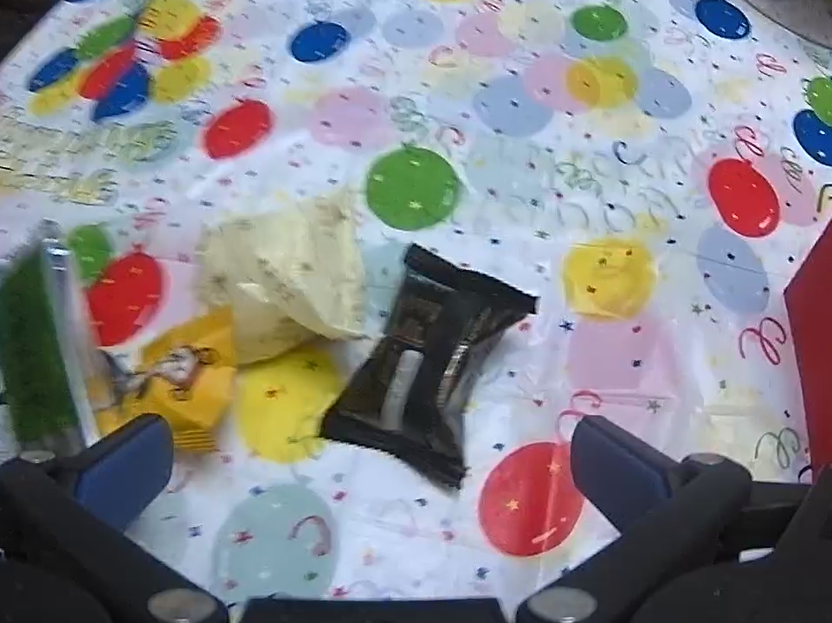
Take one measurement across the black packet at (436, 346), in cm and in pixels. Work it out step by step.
Actual size ≈ 7.3 cm
Endpoints: (390, 455), (470, 269)
Size in the image = sqrt((470 - 390)^2 + (455 - 269)^2) = 202 px
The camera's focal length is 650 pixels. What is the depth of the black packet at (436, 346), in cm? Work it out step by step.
Distance from the camera = focal length * actual size / size in the image = 650 * 7.3 / 202 = 23.5 cm
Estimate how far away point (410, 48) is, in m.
0.37
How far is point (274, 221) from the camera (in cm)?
23.1
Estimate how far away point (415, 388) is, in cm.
21.6
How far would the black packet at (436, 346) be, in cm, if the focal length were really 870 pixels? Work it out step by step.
Distance from the camera = focal length * actual size / size in the image = 870 * 7.3 / 202 = 31.4 cm
